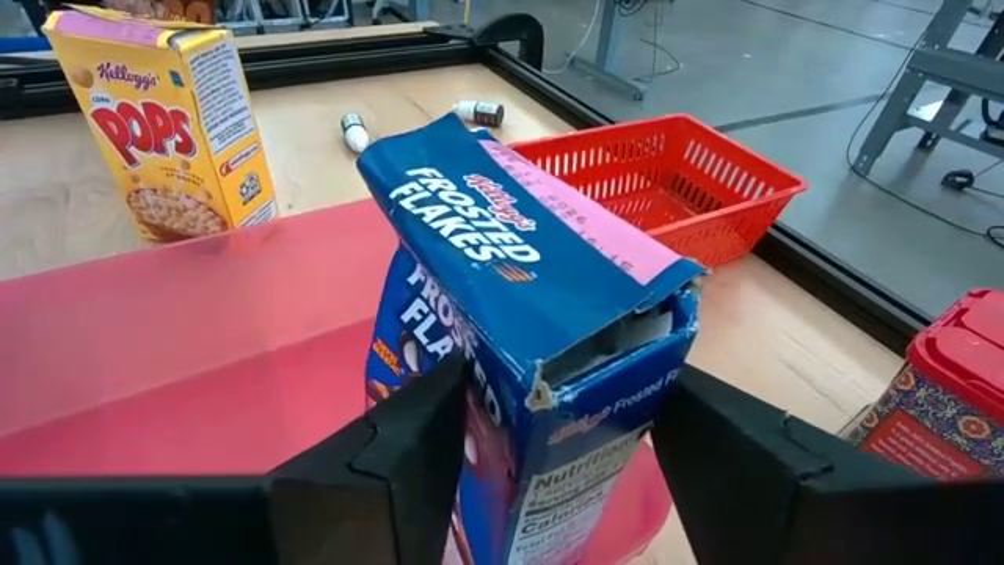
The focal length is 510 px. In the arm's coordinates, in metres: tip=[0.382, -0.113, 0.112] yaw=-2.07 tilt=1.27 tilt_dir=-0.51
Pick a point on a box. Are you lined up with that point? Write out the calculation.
Box: pixel (154, 77)
Going straight down, the gripper lands at: (554, 371)
Error right in the picture ≈ -0.180 m
Error up in the picture ≈ 0.176 m
Picture right, in the arm's axes = (cos(yaw), sin(yaw)) = (cos(-2.07), sin(-2.07)) = (-0.479, -0.878)
Picture up, in the arm's axes = (-sin(yaw), cos(yaw)) = (0.878, -0.479)
Move = error right · picture right + error up · picture up = -0.180 · (-0.479, -0.878) + 0.176 · (0.878, -0.479) = (0.241, 0.074) m
New position = tip + move = (0.382, -0.113) + (0.241, 0.074) = (0.623, -0.039) m
Distance to move = √(0.241² + 0.074²) = 0.252 m
Lined up (within 0.02 m)? 0.252 ≥ 0.02, so no
